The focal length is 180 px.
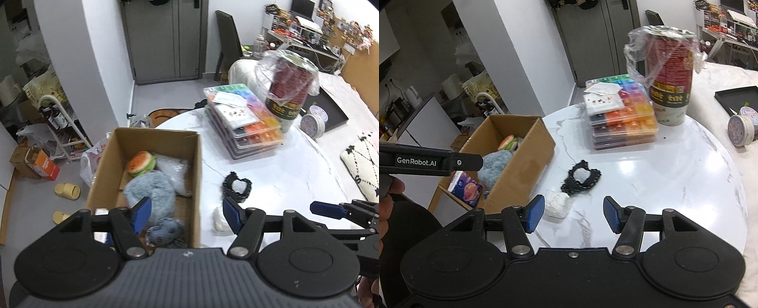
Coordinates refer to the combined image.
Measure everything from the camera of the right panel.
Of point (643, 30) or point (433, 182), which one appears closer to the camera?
point (643, 30)

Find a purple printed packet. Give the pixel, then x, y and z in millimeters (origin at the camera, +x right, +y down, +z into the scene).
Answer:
[467, 190], at (-217, 67, 308)

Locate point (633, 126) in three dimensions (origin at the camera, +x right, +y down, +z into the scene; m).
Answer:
(0.113, -0.058, 0.320)

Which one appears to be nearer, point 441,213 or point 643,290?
point 643,290

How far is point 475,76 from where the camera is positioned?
0.994m

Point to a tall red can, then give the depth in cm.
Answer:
(671, 78), 26.6 cm

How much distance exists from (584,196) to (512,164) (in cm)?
13.3

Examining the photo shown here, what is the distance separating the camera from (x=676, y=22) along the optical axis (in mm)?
1096

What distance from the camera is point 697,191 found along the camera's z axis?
0.244m

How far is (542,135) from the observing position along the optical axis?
32.2cm

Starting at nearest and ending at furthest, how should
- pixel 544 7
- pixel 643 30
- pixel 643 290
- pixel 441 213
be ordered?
pixel 643 290 < pixel 643 30 < pixel 544 7 < pixel 441 213

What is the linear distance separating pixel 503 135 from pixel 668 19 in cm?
177.3

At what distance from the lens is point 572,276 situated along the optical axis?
45mm

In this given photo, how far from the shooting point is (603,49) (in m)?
1.541

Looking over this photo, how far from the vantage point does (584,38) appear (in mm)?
1479

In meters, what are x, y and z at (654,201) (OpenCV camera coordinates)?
(0.132, 0.073, 0.262)

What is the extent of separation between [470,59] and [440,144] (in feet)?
3.101

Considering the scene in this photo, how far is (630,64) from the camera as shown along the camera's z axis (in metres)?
0.317

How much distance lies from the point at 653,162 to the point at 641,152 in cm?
3.4
